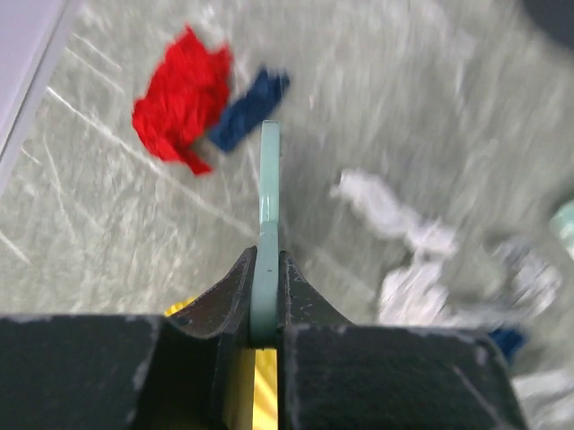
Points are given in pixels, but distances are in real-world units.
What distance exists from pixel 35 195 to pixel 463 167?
400 millimetres

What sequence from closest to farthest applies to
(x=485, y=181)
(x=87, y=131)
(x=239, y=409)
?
(x=239, y=409) → (x=485, y=181) → (x=87, y=131)

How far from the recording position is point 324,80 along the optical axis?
0.312 m

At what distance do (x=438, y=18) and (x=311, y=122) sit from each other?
14.2cm

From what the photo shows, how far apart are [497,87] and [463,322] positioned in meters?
0.193

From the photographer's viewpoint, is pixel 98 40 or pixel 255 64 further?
pixel 98 40

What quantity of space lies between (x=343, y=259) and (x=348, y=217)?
35mm

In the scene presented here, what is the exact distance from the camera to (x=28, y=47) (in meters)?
0.365

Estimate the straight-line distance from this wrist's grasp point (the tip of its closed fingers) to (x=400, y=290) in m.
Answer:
0.169

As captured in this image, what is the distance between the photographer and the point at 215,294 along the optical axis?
0.093 m

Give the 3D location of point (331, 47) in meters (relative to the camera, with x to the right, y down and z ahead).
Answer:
(0.041, -0.154, 0.315)

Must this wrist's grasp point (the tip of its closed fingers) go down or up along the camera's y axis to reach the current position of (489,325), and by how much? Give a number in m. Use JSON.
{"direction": "down", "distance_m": 0.066}

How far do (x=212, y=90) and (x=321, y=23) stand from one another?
119mm

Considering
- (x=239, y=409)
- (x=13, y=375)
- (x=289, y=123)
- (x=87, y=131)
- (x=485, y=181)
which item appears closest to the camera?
(x=13, y=375)

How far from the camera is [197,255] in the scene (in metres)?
0.312

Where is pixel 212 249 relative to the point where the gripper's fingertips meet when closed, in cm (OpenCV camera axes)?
(-5.9, 1.1, 16.2)

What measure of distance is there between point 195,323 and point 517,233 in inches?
11.13

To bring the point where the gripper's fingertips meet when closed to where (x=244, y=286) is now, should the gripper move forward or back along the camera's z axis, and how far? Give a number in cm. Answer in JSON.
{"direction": "back", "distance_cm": 5.0}

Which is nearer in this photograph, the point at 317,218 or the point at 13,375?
the point at 13,375

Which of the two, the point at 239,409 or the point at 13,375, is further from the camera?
the point at 239,409

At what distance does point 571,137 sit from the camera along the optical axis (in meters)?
0.273

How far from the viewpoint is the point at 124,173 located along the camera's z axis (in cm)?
33.4

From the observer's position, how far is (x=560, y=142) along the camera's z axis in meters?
0.274

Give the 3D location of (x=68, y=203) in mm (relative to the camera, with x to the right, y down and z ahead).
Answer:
(-212, -13, 340)

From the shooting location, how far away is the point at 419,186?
28.8 cm

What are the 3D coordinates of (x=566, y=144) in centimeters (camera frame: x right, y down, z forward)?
(22.1, -5.7, 27.3)

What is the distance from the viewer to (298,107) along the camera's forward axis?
313mm
